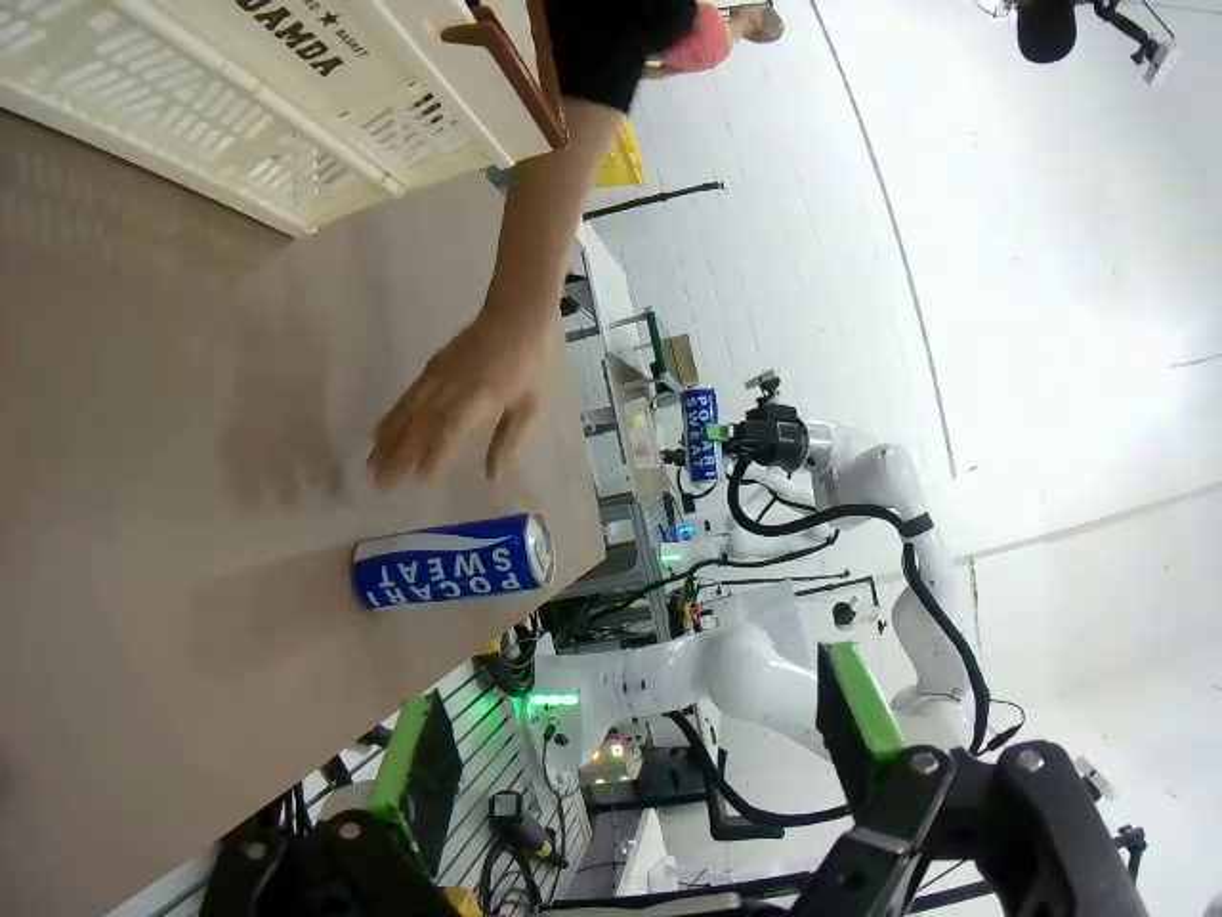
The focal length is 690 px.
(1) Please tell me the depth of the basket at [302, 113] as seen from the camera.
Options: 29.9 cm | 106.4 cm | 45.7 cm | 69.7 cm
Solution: 29.9 cm
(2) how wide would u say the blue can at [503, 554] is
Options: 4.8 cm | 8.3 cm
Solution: 4.8 cm
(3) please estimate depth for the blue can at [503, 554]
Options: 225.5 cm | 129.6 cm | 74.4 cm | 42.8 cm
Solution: 42.8 cm
